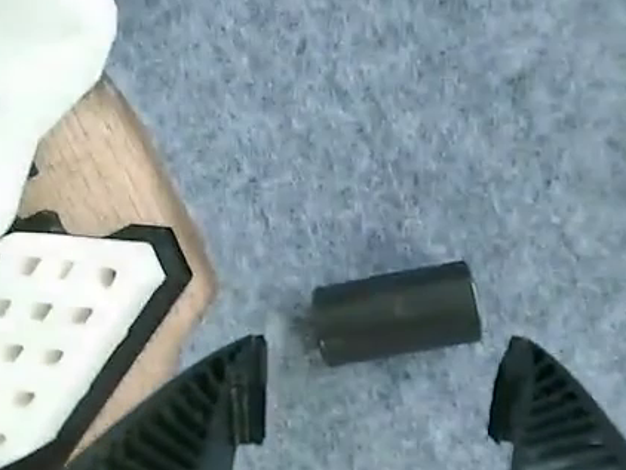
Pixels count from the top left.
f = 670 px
[request] Could you tell me how far apart the surface at (x=355, y=160) and the black sleeve at (x=398, y=310) really are? In centimetres, please. Leave out the unit.
[reply] 3.6
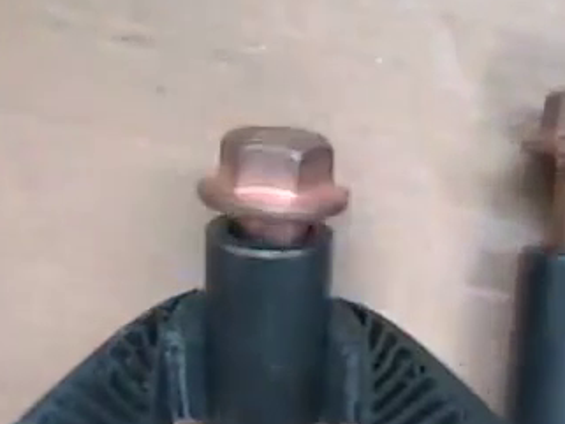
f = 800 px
[request] Could you tell me how far apart the surface at (x=298, y=421) and the sleeved bolt at (x=273, y=178) really are? In centimetres, please. Leave out the unit.
[reply] 3.5
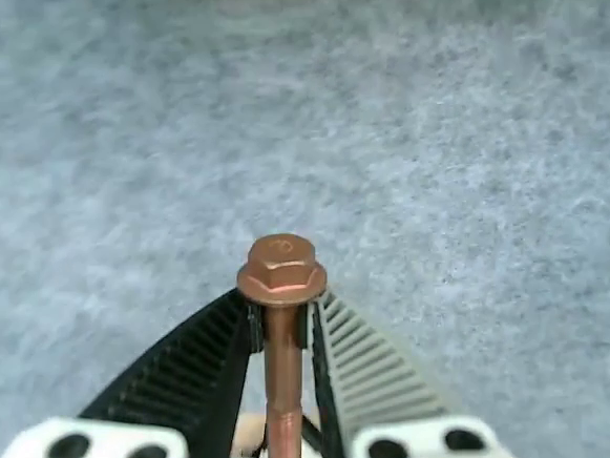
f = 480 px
[request] Could you tell me how far apart the copper bolt at (x=281, y=286) and the surface at (x=151, y=174) really are? In centimetres, please. Leave out the unit.
[reply] 5.6
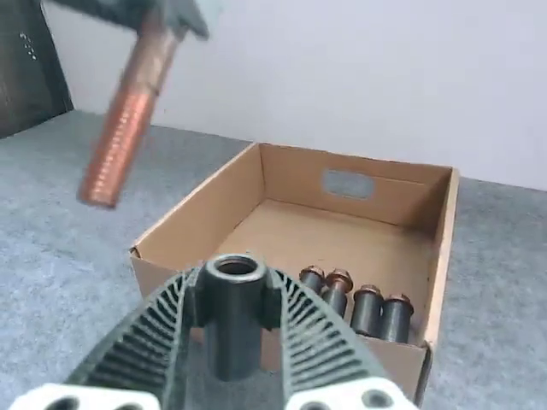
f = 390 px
[request] Could you tell me how far apart the sleeve at (x=232, y=317) and the surface at (x=349, y=382) really are? In centimetres, please. Leave out the unit.
[reply] 4.2
